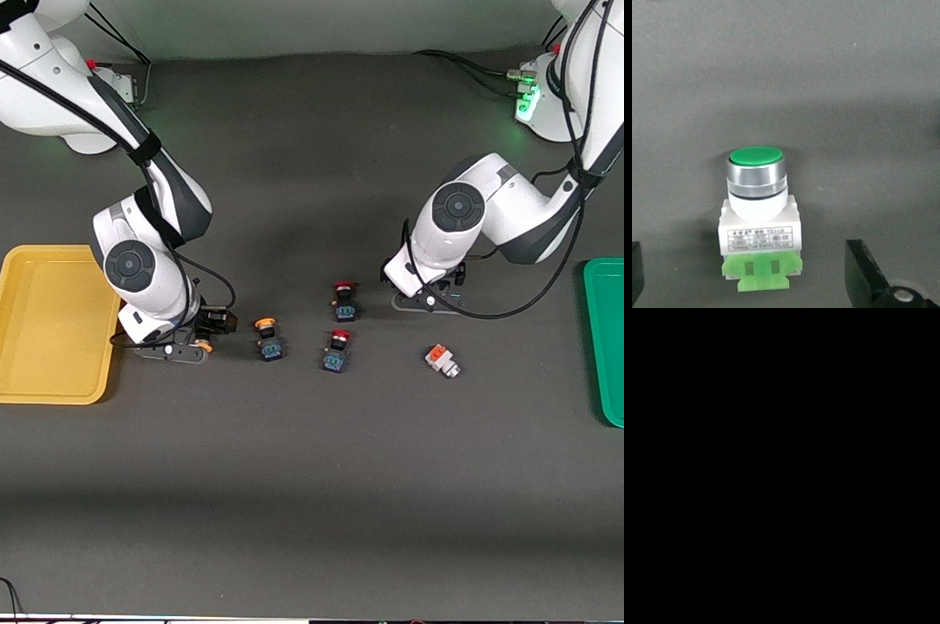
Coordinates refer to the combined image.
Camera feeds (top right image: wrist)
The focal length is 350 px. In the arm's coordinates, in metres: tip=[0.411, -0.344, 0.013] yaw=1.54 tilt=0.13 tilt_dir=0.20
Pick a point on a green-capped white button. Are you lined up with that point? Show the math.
Green-capped white button: at (757, 219)
Where the gripper would land: (745, 263)
Offset right in the image ≈ 0.006 m
Offset up in the image ≈ 0.024 m
Image right, in the arm's axes = (cos(yaw), sin(yaw)) = (cos(1.54), sin(1.54)) = (0.031, 1.000)
Image up, in the arm's axes = (-sin(yaw), cos(yaw)) = (-1.000, 0.031)
Move = offset right · image right + offset up · image up = 0.006 · (0.031, 1.000) + 0.024 · (-1.000, 0.031) = (-0.024, 0.007) m
Goal = tip + move = (0.411, -0.344) + (-0.024, 0.007) = (0.387, -0.337) m
Length of the move = √((-0.024)² + 0.007²) = 0.025 m
Lined up (within 0.02 m)? 0.025 ≥ 0.02, so no
